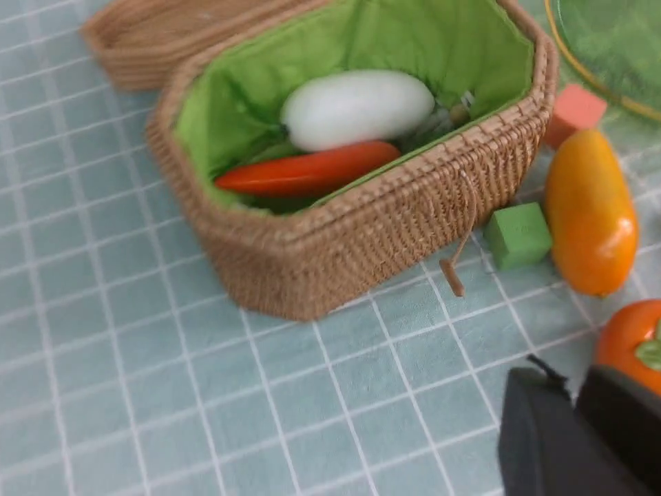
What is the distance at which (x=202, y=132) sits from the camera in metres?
0.424

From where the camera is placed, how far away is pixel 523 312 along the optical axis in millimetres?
477

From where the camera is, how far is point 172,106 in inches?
15.78

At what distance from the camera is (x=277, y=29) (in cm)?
42.4

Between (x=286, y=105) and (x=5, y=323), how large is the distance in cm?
27.5

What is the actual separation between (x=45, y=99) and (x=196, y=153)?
0.816ft

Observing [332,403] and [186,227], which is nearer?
[332,403]

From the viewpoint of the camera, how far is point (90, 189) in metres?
0.533

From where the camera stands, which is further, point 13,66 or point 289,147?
point 13,66

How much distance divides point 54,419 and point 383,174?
0.292 metres

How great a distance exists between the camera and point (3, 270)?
0.499 metres

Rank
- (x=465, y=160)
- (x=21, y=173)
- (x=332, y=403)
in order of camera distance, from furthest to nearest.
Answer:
(x=21, y=173) > (x=332, y=403) > (x=465, y=160)

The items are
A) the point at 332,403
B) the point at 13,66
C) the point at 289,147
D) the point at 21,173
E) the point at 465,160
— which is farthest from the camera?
the point at 13,66

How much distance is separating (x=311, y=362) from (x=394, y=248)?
0.105 meters

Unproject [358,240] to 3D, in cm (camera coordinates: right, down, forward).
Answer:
(1.8, -0.5, 39.9)

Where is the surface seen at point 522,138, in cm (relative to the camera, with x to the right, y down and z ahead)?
(12.3, -7.0, 40.5)

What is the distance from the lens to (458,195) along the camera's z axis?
0.419m

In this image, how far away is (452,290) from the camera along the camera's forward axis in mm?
481

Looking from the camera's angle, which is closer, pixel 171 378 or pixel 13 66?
pixel 171 378

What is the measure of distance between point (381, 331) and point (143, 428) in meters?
0.186

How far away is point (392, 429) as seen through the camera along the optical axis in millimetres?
438

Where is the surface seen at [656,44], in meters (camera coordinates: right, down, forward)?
(0.304, -0.190, 0.591)

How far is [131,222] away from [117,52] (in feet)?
0.447
